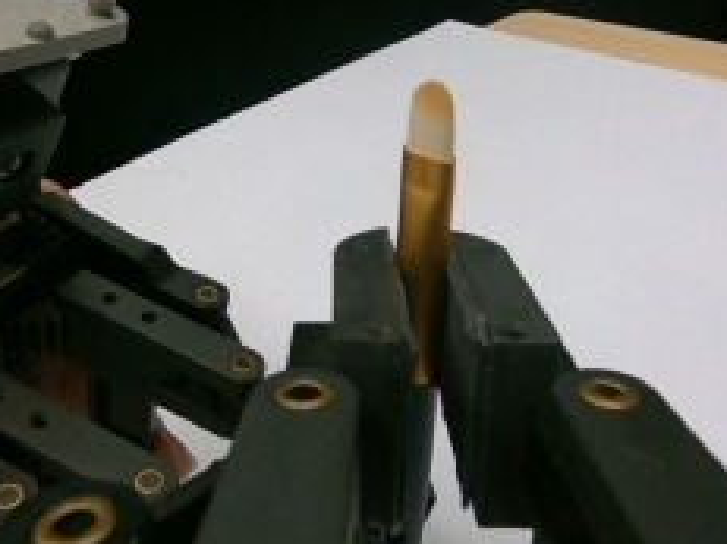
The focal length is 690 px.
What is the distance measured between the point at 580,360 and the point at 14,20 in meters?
0.240

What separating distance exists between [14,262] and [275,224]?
26.4 cm

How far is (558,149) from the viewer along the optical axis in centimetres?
42.4

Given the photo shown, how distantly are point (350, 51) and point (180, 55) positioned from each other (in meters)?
0.443

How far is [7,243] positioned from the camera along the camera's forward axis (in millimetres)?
155

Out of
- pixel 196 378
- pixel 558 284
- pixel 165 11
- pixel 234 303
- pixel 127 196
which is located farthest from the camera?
pixel 165 11

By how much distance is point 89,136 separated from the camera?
46.48 inches

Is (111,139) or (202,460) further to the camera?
(111,139)

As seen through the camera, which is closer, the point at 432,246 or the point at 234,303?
the point at 432,246

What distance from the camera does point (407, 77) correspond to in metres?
0.550

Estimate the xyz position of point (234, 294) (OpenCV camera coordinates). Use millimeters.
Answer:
(-69, 11, 365)

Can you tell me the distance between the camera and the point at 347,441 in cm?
6.3

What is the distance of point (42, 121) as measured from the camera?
0.145 meters

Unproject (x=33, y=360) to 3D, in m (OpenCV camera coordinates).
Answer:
(-0.078, 0.021, 0.161)

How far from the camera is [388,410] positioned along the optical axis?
77 millimetres

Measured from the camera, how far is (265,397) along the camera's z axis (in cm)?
6.8

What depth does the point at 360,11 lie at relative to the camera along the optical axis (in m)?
1.527

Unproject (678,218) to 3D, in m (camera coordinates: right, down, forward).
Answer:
(0.161, -0.028, 0.351)

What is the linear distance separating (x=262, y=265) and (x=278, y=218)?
0.045 meters

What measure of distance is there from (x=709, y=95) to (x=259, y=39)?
1.076m

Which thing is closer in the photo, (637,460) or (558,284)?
(637,460)

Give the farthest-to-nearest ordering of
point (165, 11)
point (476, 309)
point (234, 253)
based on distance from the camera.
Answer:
point (165, 11)
point (234, 253)
point (476, 309)

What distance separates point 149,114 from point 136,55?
0.361ft
